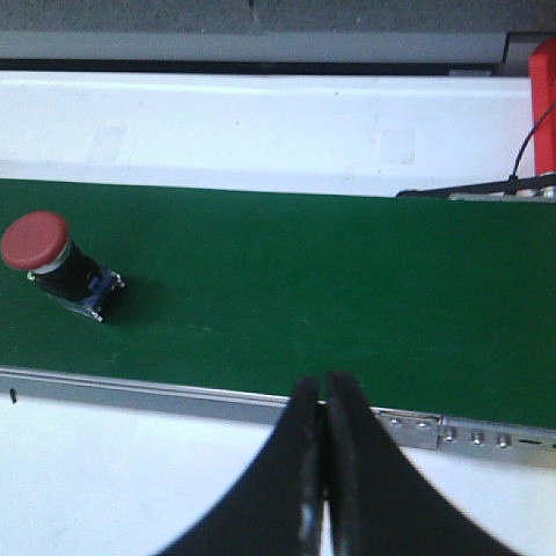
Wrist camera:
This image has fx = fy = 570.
(1) How far left or right of the fingertips is the red button at [35, 240]? Use a full sentence.
Solution: Lining my fingers up with the red button at [35, 240] takes a sideways move of 15.8 cm left.
(2) How far does the TCP still need to travel forward to reach the level of the red button at [35, 240]? Use a full sentence.
Solution: The approach-axis offset between the TCP and the red button at [35, 240] is 19.6 cm.
